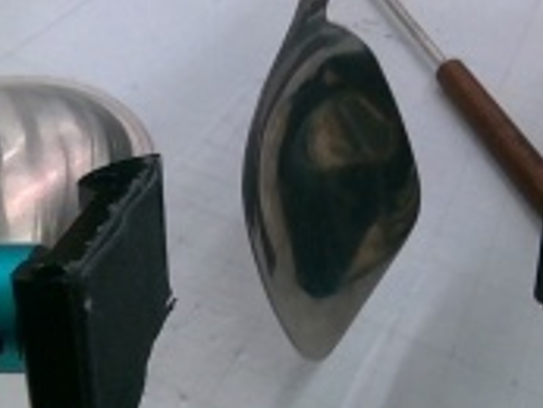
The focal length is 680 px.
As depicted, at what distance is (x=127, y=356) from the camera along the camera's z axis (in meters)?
0.086

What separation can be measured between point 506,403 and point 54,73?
0.902 feet

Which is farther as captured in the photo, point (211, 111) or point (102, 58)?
point (102, 58)

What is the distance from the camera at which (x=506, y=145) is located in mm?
320

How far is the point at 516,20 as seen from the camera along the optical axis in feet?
1.404

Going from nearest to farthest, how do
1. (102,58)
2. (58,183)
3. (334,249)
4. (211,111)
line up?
1. (334,249)
2. (58,183)
3. (211,111)
4. (102,58)

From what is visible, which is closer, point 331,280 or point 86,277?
point 86,277

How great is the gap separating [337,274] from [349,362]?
8.6 cm

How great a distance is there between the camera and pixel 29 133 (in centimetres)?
32.7

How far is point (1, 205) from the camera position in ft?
0.964

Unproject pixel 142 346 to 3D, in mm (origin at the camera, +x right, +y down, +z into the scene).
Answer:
(-17, 19, 93)

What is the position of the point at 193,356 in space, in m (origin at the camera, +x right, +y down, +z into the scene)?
(-0.028, 0.055, 0.252)

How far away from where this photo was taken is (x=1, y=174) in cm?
30.7

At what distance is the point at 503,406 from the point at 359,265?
0.101 meters

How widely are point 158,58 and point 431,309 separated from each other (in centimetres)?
20.9

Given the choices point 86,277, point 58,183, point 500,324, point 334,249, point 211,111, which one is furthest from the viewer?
point 211,111

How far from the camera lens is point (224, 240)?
0.291 meters

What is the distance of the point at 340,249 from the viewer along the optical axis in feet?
0.575

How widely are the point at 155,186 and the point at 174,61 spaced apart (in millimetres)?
295

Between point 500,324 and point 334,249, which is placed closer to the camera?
point 334,249

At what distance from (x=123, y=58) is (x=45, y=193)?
11.1cm

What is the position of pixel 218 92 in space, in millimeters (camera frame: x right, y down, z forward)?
(-28, -60, 362)

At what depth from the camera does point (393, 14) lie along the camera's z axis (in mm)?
417
